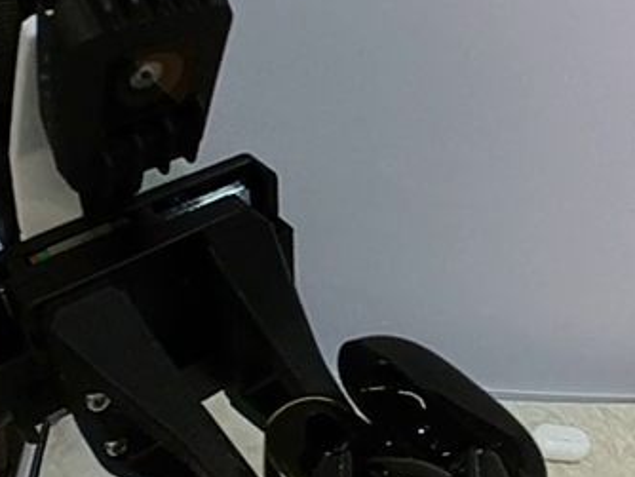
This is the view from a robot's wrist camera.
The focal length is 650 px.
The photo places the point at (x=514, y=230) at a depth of 59.3 cm.
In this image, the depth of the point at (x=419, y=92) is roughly 50.6 cm.
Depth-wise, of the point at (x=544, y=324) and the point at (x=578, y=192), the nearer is the point at (x=578, y=192).
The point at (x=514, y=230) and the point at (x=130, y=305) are 49.9 cm apart.
